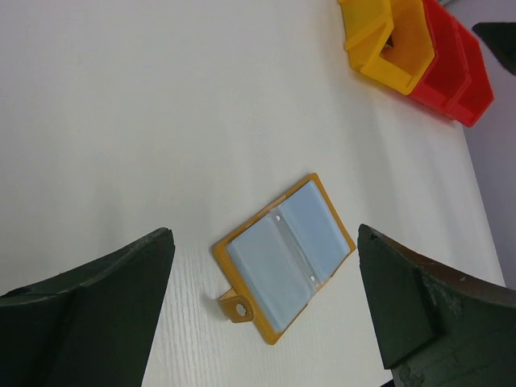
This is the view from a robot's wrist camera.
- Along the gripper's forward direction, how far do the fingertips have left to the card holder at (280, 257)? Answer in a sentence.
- The forward distance from the fingertips along the gripper's pointing direction to the card holder at (280, 257) is 65 millimeters.
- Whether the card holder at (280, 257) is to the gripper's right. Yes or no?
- yes
